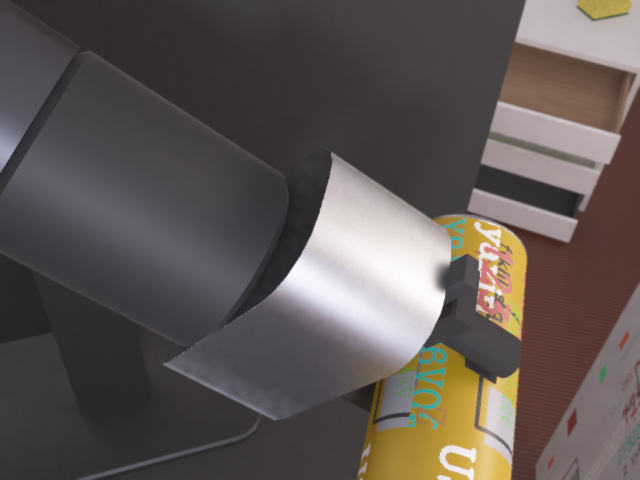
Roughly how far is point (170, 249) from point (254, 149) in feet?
0.910

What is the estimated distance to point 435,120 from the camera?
0.523 m

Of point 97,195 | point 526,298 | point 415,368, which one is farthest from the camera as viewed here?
point 526,298

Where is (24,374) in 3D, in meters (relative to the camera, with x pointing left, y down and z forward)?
(0.240, 0.109, 0.617)

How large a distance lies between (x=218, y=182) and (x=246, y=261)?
0.98 inches

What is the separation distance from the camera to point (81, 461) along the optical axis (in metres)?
0.569

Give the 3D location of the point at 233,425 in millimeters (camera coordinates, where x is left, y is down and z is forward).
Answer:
(68, 145, 596)

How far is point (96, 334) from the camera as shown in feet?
1.740

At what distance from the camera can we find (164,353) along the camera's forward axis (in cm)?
27.5

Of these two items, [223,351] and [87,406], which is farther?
[87,406]

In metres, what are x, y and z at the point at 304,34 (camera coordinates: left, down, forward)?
(0.009, -0.119, 0.439)

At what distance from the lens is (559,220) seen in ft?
5.873

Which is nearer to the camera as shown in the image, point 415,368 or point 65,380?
point 415,368

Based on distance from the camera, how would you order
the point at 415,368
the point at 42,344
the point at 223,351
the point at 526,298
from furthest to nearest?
the point at 526,298
the point at 42,344
the point at 415,368
the point at 223,351

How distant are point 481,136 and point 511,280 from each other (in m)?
0.268

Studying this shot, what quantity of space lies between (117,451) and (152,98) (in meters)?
0.414

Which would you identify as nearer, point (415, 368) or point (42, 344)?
point (415, 368)

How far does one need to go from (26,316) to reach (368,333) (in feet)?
1.244

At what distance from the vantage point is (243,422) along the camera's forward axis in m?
0.598

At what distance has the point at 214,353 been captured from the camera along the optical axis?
0.827 ft

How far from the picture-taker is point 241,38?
0.427 meters

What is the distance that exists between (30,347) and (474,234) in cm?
45.7

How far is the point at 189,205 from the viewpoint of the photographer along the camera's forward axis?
0.220m
